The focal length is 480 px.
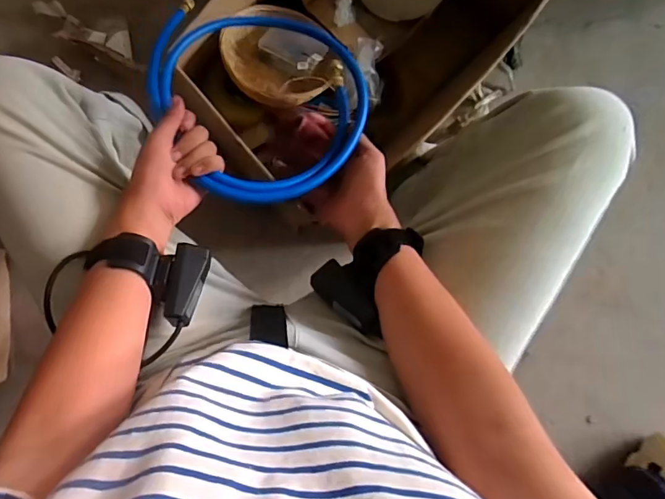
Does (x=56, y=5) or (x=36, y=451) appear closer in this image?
(x=36, y=451)

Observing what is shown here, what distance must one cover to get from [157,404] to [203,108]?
552mm

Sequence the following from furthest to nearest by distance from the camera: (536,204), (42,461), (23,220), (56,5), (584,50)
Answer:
(584,50)
(56,5)
(536,204)
(23,220)
(42,461)

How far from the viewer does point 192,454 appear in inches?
9.41

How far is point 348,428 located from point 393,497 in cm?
5.8

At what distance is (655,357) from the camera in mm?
1101

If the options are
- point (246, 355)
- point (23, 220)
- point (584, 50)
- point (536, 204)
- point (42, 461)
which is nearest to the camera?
point (42, 461)

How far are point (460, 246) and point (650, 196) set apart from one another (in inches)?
29.76

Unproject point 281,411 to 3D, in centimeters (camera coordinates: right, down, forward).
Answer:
(-3.4, 9.8, 30.9)

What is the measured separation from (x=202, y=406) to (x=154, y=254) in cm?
16.9

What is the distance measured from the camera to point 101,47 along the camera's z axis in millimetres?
804

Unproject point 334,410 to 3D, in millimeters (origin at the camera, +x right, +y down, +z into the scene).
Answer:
(-2, 96, 310)

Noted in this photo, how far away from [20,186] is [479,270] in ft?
1.395

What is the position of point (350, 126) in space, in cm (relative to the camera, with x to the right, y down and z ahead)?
(1.6, -13.6, 53.0)

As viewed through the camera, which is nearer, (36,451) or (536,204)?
(36,451)

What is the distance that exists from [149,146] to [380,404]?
0.295 m

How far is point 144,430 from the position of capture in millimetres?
254

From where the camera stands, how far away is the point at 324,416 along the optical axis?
1.001ft

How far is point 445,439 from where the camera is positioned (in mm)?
375

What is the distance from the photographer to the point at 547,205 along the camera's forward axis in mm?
482

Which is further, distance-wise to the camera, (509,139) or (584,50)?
(584,50)

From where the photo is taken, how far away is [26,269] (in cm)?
41.2

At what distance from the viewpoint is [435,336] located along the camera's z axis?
410mm
